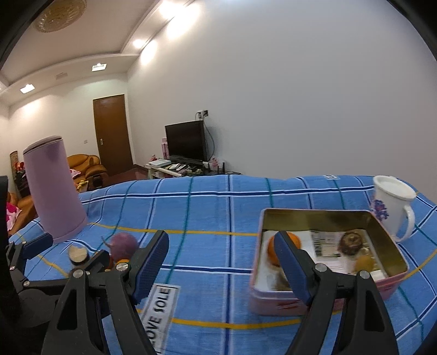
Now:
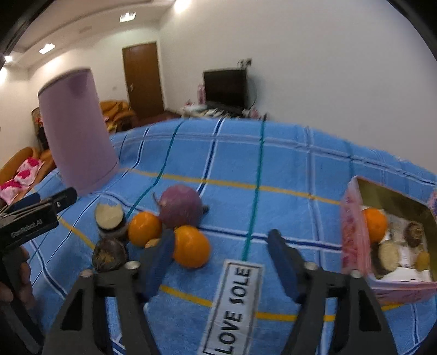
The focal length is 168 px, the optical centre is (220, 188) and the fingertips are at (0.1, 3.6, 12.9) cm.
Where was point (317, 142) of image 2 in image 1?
[236, 187]
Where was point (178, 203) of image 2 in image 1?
[119, 244]
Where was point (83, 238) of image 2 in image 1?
[59, 270]
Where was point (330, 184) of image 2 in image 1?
[249, 220]
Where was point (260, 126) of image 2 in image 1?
[189, 183]
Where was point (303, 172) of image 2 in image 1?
[224, 214]
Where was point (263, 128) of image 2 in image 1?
[191, 184]
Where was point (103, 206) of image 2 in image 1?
[74, 247]
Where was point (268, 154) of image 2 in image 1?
[194, 205]
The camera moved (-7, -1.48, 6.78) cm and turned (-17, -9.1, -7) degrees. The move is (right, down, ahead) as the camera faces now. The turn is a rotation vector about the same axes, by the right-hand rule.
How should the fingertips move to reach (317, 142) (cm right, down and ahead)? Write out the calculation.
In image 1: (236, 187)
Lens distortion: too large to triangulate
Depth ≈ 23.4 cm
Right of the camera ≈ 15.9 cm
Down from the camera ≈ -7.5 cm
From the fingertips = (right, down, depth) - fingertips = (15.9, -7.5, 23.4) - (0.1, 3.6, 12.9) = (15.8, -11.1, 10.5) cm
Would closing now pinch that exact spot? no
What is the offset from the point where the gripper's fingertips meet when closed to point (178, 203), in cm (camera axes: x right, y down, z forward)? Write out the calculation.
In image 1: (119, 244)
Lens distortion: too large to triangulate
Depth ≈ 15.6 cm
Right of the camera = (x - centre x) * depth / focal length = (178 - 220) * 15.6 / 168 = -3.9 cm
Down from the camera = (y - centre y) * depth / focal length = (203 - 188) * 15.6 / 168 = 1.4 cm
From the fingertips = (right, down, depth) - fingertips = (-3.9, 1.4, 15.6) - (0.1, 3.6, 12.9) = (-4.0, -2.2, 2.7) cm
Would closing now pinch that exact spot? no
